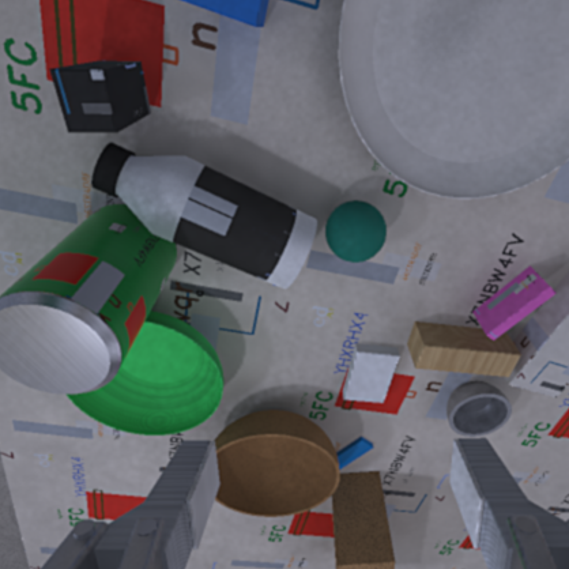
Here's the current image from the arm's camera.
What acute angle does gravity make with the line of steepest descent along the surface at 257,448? approximately 88 deg
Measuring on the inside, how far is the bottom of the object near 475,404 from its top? approximately 21 mm
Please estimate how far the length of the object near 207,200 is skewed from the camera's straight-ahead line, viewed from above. approximately 68 deg
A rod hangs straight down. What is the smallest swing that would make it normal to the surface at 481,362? approximately 0 deg
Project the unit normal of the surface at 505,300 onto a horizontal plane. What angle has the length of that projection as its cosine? approximately 0 deg
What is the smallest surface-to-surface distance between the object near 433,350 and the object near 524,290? approximately 11 mm
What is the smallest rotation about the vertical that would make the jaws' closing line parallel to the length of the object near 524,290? approximately 48 deg
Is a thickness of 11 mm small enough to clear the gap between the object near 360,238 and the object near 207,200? no
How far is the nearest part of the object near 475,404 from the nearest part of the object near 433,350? approximately 30 mm
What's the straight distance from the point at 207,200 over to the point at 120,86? approximately 71 mm
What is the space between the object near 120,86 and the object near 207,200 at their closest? approximately 12 mm
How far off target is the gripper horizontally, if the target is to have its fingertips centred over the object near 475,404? approximately 247 mm
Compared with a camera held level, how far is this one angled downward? approximately 58 deg
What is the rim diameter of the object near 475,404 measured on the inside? approximately 52 mm
